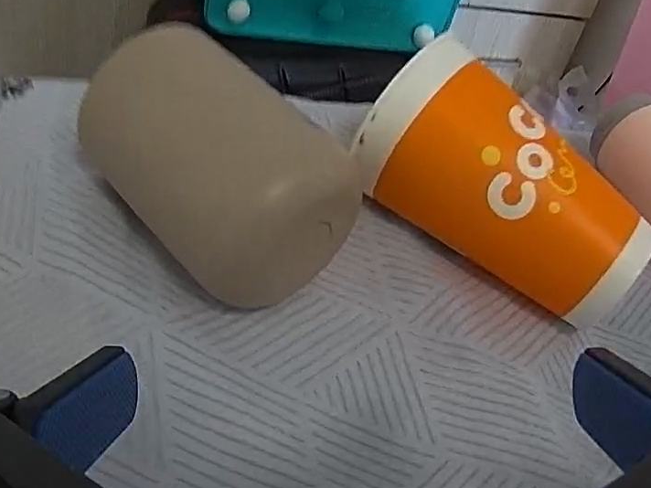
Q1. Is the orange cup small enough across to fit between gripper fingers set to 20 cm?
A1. yes

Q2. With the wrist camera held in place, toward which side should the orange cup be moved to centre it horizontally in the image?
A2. left

